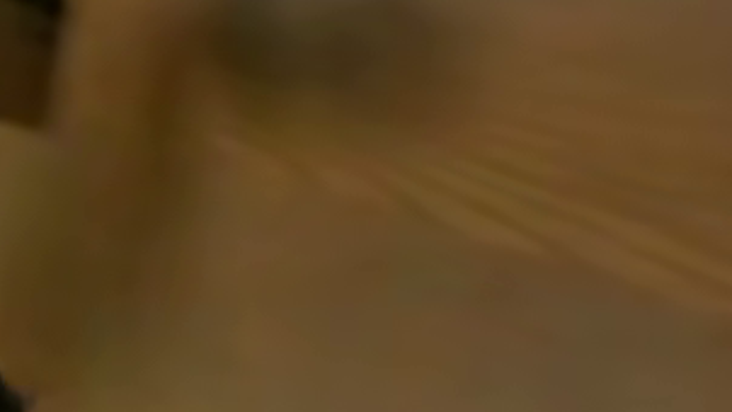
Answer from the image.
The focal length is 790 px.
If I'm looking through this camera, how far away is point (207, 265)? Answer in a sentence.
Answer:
Seen from the camera, point (207, 265) lies at a depth of 20.1 inches.
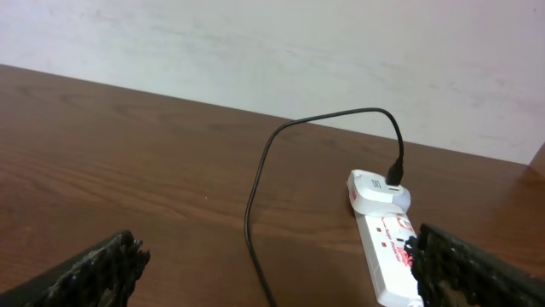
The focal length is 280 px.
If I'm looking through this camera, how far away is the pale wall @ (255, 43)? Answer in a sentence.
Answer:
Seen from the camera, the pale wall @ (255, 43) lies at a depth of 22.1 inches.
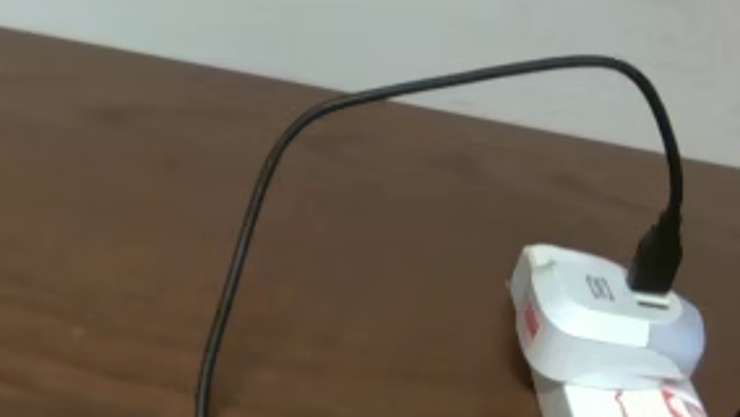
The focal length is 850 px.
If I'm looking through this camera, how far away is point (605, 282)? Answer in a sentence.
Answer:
Seen from the camera, point (605, 282) lies at a depth of 14.3 inches.
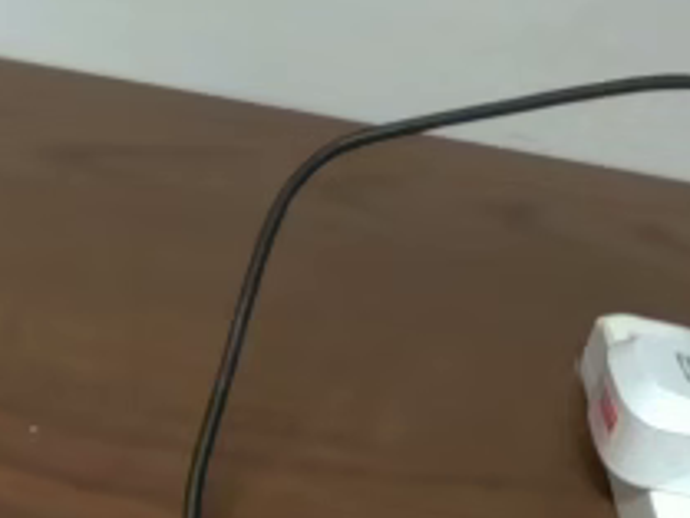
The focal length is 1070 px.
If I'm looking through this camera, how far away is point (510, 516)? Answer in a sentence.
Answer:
Seen from the camera, point (510, 516) lies at a depth of 14.6 inches.
